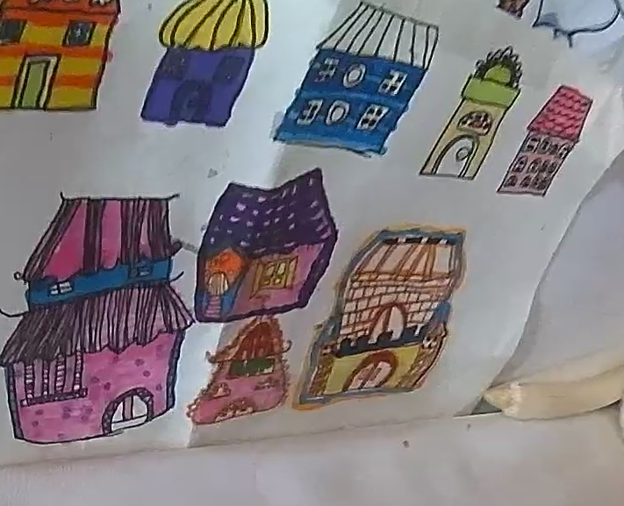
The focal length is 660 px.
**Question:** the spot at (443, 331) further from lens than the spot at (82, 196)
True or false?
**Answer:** True.

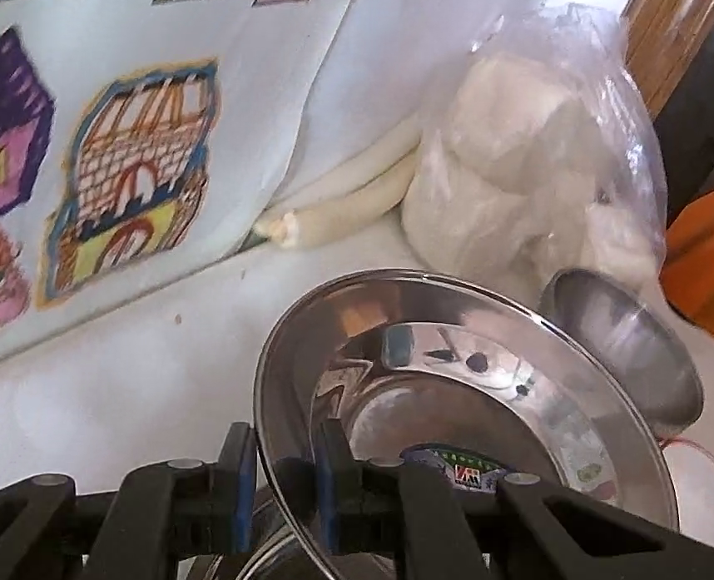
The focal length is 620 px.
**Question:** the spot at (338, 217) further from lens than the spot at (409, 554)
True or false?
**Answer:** True.

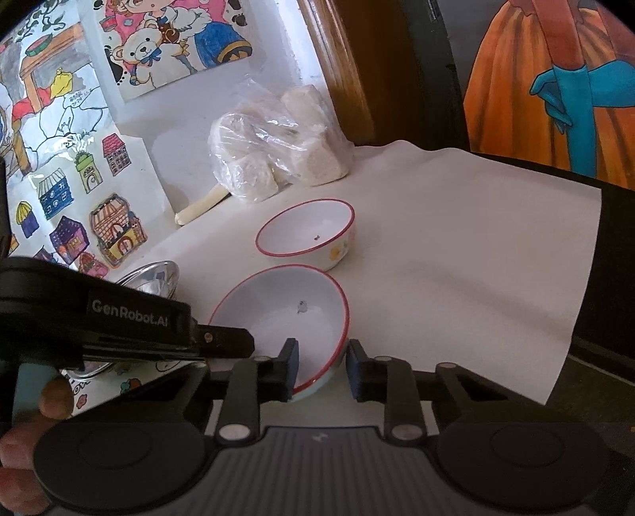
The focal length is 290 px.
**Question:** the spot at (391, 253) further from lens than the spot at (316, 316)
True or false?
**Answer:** True.

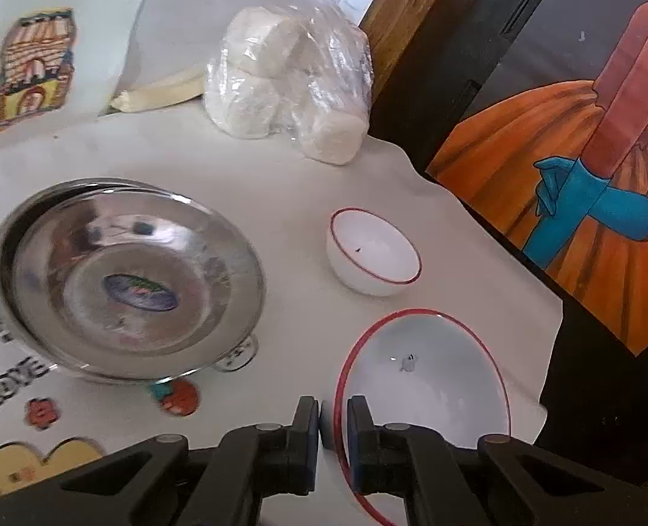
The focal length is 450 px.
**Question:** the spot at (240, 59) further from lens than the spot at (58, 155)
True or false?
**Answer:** True.

